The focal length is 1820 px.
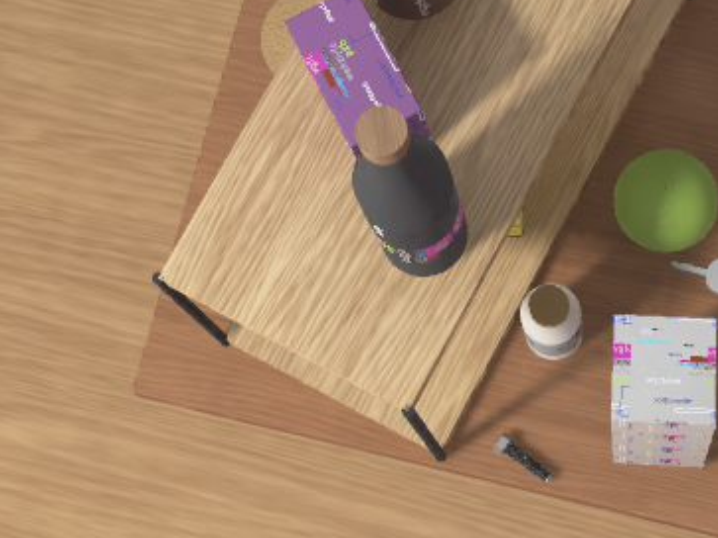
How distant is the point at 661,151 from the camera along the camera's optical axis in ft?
4.61

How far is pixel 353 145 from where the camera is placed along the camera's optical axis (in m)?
1.18

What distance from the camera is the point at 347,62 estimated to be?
119.6 centimetres

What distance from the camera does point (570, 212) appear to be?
1457 mm

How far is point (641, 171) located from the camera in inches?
54.85

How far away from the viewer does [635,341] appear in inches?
47.79

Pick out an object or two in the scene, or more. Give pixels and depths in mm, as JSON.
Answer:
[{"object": "box", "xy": [663, 388], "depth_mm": 1204}, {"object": "bottle", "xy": [552, 321], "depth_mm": 1343}]

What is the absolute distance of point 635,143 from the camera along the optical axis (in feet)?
4.82

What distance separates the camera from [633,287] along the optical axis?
4.732 feet

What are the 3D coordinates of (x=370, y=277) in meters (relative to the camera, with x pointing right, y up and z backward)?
(0.008, -0.006, -1.239)

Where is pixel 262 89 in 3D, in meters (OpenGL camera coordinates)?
(-0.081, 0.151, -1.525)

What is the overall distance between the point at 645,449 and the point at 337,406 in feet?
0.85
